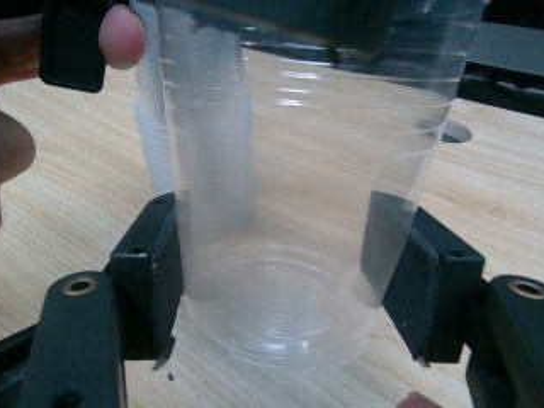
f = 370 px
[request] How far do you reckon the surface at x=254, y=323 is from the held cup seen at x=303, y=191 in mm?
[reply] 40 millimetres
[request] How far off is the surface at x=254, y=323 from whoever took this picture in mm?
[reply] 94 millimetres
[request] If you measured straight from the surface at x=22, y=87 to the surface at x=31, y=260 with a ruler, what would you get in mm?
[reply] 313 millimetres
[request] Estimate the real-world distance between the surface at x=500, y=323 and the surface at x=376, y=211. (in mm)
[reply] 29 millimetres
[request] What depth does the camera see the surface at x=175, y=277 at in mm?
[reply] 87 millimetres
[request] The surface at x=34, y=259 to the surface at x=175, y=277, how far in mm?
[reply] 205 millimetres
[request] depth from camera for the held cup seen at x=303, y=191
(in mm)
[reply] 75 millimetres
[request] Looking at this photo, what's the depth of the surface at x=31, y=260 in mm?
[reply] 236 millimetres
